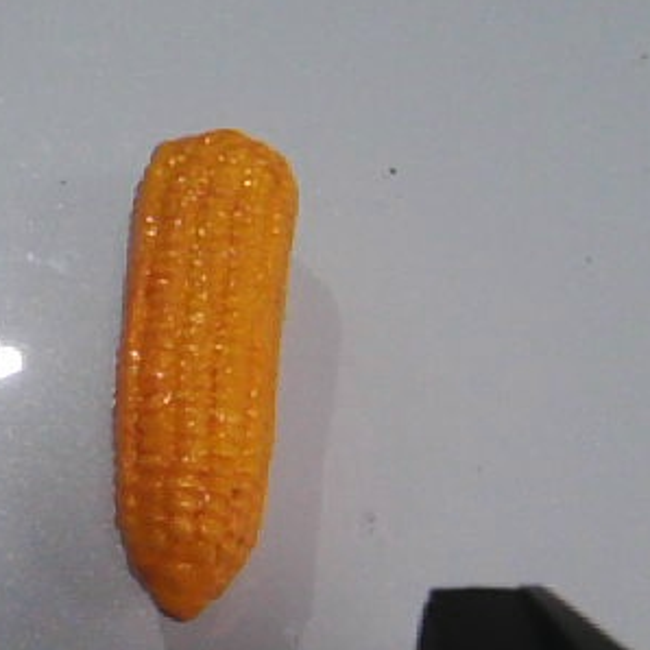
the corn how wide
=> 0.042 m.
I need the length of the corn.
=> 0.134 m.
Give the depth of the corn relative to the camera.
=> 0.264 m.
